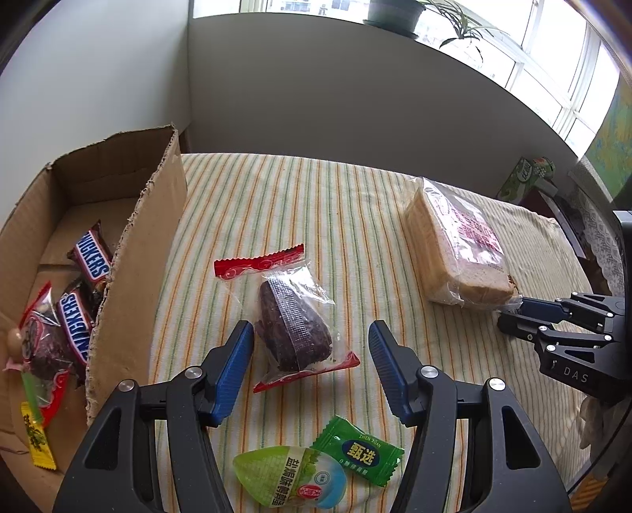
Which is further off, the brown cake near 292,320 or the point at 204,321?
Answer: point at 204,321
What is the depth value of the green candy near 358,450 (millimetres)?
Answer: 92
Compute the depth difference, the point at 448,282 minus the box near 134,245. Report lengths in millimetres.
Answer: 47
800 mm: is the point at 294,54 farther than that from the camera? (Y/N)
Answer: N
